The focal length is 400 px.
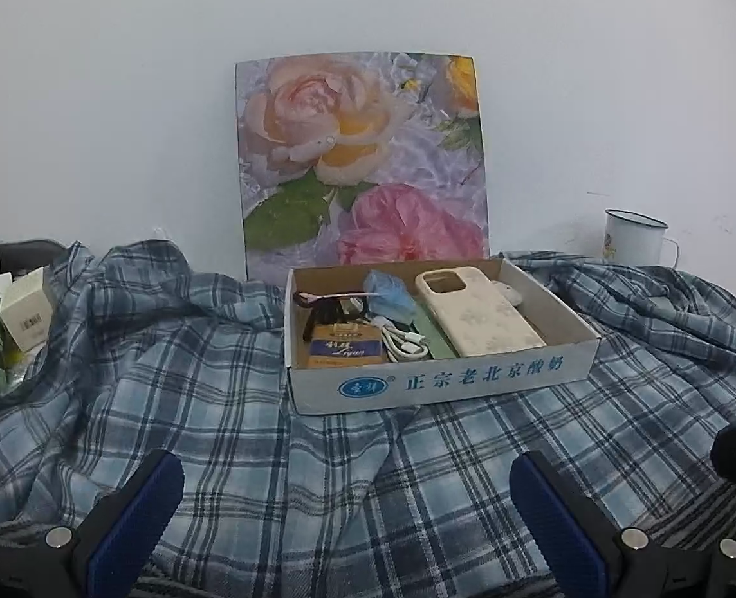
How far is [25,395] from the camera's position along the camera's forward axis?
0.752 ft

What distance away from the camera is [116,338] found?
0.33 metres

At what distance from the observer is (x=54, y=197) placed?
42.2 centimetres

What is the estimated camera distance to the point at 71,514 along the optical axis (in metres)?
0.16

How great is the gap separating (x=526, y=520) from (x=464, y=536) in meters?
0.10

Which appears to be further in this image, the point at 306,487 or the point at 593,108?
the point at 593,108

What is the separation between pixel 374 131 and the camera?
0.44 metres

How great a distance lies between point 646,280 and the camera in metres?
0.45

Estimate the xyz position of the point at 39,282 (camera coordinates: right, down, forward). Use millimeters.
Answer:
(-335, -27, 304)

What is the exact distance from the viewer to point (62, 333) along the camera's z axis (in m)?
0.28

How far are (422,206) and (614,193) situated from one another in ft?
1.28

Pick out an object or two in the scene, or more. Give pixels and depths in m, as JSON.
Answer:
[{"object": "rumpled plaid shirt", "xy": [231, 418], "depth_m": 0.261}]

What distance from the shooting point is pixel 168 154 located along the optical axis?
17.49 inches

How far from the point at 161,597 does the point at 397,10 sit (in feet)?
1.99

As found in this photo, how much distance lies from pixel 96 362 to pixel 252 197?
254 mm

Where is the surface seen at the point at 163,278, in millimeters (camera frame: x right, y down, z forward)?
(-233, -27, 410)

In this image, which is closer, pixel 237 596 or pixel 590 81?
pixel 237 596

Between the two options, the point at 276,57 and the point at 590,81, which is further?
the point at 590,81
